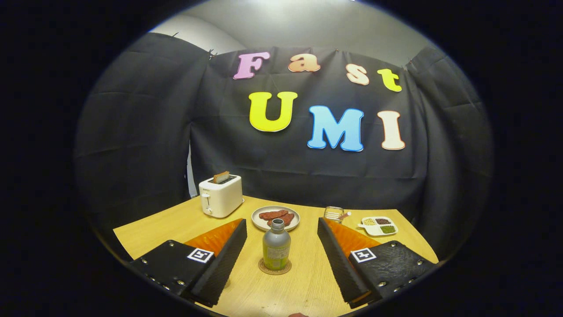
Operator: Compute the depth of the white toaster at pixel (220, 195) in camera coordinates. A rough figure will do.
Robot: 52 cm
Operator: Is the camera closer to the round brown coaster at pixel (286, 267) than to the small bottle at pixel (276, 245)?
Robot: no
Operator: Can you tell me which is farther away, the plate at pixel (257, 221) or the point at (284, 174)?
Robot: the point at (284, 174)
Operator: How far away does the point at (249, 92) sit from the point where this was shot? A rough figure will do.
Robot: 86 cm
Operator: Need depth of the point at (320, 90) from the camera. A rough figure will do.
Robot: 74 cm
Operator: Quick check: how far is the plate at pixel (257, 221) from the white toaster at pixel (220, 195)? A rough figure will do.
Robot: 19 cm
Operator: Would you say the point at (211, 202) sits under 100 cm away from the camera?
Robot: yes
